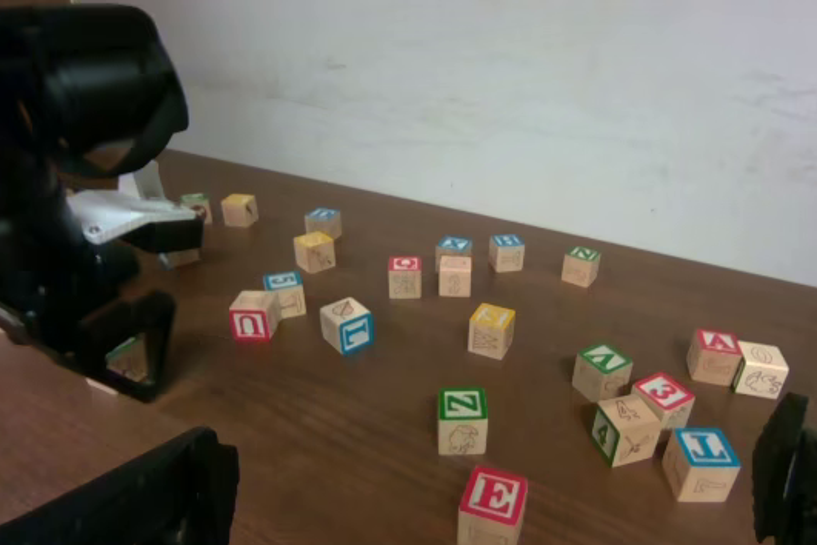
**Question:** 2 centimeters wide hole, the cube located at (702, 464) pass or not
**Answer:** No

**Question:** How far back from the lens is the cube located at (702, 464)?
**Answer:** Around 283 millimeters

